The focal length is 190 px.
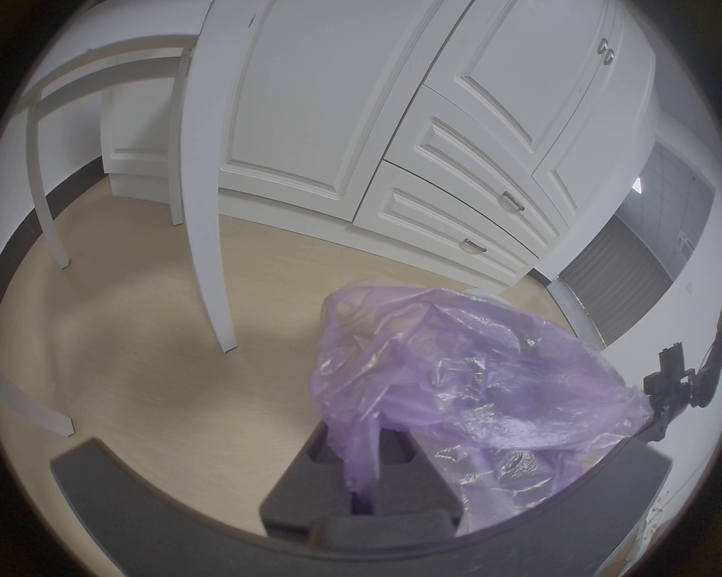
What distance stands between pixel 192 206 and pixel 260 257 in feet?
1.096

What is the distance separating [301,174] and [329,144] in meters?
0.093

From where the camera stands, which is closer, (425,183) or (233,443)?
(233,443)

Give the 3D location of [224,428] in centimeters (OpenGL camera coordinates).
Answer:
(-18.5, -18.9, -19.4)

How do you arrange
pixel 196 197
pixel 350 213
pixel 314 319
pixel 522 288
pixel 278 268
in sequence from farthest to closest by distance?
pixel 522 288
pixel 350 213
pixel 278 268
pixel 314 319
pixel 196 197

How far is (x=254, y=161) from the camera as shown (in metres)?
0.354

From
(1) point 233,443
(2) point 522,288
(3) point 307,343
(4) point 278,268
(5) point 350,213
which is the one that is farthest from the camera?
(2) point 522,288

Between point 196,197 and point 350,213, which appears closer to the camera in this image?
point 196,197

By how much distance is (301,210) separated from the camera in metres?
0.469

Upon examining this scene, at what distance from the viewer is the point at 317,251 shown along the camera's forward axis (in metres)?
0.508

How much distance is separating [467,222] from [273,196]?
1.755 feet

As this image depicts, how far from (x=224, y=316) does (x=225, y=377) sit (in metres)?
0.110

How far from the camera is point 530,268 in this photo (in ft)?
2.253

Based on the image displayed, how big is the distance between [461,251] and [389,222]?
28.1cm

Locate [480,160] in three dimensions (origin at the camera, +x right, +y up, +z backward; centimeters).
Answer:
(29.2, 31.4, -37.5)

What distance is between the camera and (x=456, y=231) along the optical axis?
53.7cm

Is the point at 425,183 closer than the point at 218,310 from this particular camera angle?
No

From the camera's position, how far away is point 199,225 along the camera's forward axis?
115mm

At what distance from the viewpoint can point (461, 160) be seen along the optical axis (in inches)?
14.95

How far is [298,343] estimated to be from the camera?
327mm

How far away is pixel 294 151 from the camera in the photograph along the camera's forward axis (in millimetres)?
353

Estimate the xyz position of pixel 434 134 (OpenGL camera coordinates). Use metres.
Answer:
(0.158, 0.334, -0.338)

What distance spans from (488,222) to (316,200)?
0.502 m
